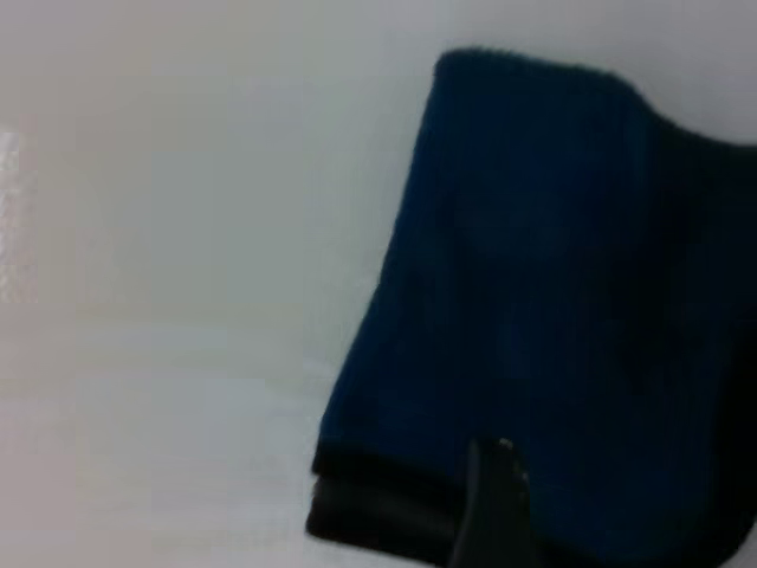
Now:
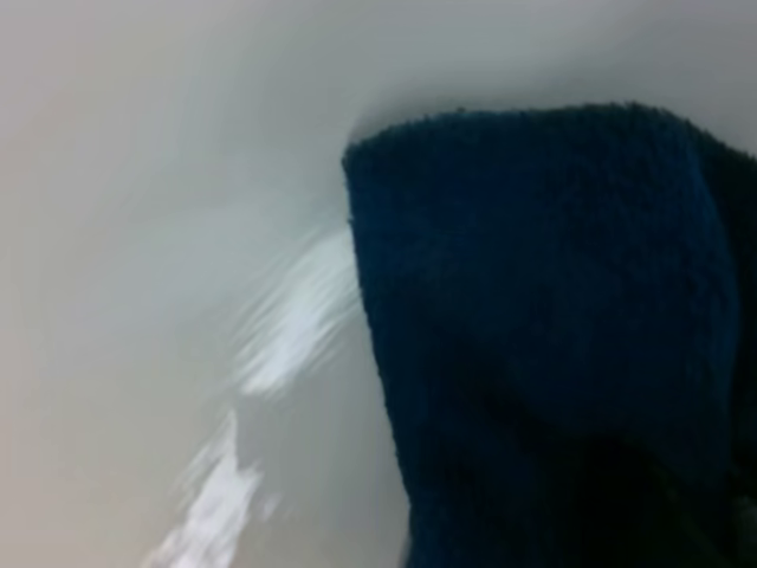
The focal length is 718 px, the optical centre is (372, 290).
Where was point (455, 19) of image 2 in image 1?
out of view
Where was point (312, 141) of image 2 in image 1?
out of view
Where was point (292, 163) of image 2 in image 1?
out of view
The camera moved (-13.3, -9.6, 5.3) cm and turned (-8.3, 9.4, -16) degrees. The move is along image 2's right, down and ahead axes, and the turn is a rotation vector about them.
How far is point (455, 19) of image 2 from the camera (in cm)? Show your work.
In image 1: out of view, so can't triangulate
Estimated depth ≈ 11.1 cm
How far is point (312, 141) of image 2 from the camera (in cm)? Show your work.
In image 1: out of view, so can't triangulate
Estimated depth ≈ 11.2 cm
